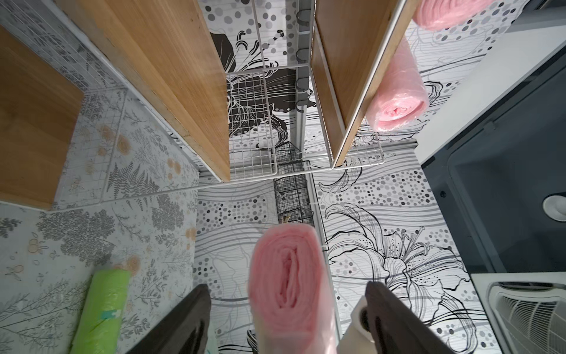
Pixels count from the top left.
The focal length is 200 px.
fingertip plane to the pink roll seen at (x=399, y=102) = 11.7 centimetres
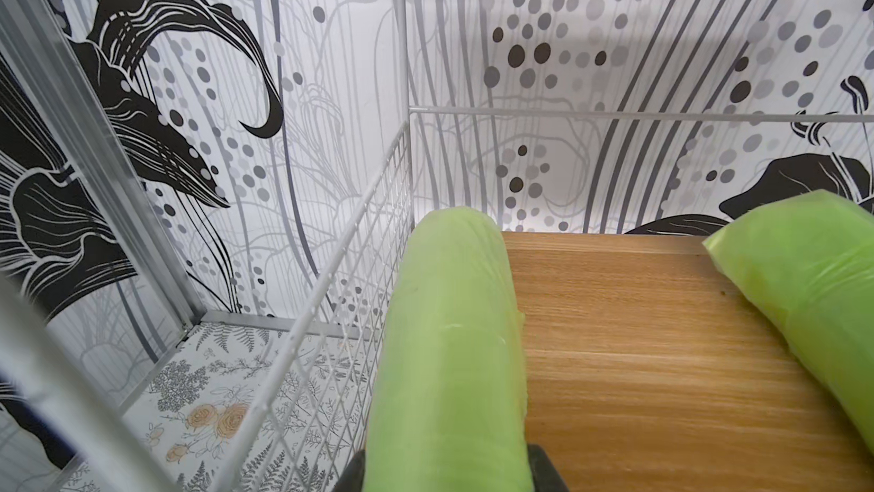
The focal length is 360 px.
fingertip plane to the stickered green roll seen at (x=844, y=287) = 5.4 centimetres
